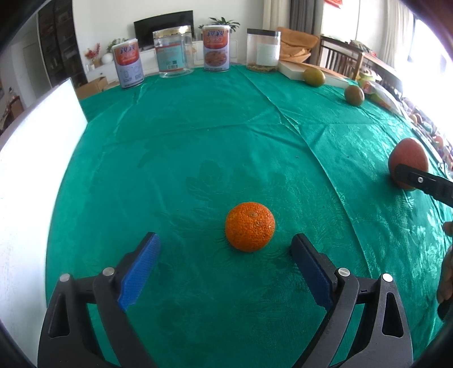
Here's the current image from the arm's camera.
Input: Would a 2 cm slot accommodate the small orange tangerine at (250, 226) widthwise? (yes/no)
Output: no
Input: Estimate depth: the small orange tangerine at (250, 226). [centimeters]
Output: It's 10 cm away.
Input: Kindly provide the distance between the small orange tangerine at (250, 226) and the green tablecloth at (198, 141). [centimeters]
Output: Best guess: 12 cm.
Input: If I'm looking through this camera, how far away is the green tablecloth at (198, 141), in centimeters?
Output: Maybe 18 cm.
